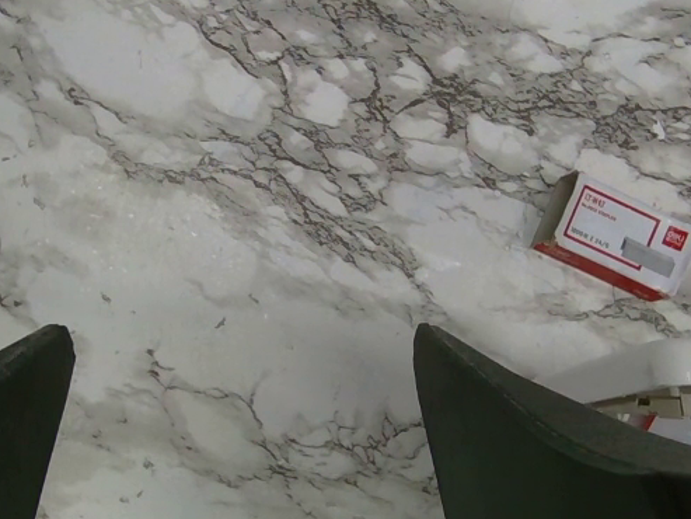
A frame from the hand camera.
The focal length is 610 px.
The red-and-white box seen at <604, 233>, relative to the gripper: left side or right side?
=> right
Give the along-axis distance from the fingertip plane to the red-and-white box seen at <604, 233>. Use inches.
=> 4.4
